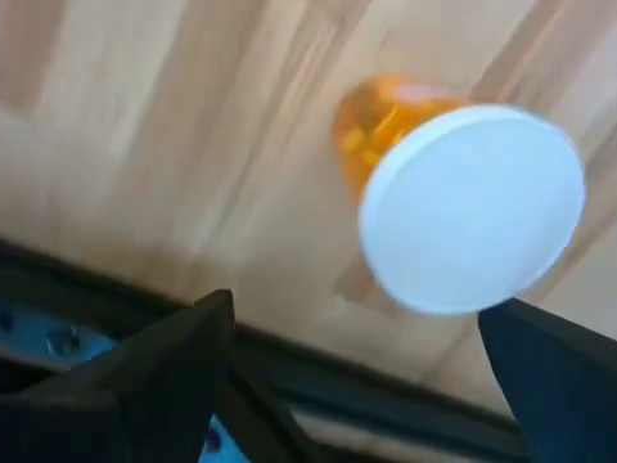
the upright orange medicine bottle located at (377, 118) forward offset from the jaw tips along the tool axis (centimeters) = 2.1
left or right from the gripper to the white cap located at (473, 207) = right
gripper-frame vertical shift to the upright orange medicine bottle located at (377, 118) (centimeters; use signs: + is up) = 4.6
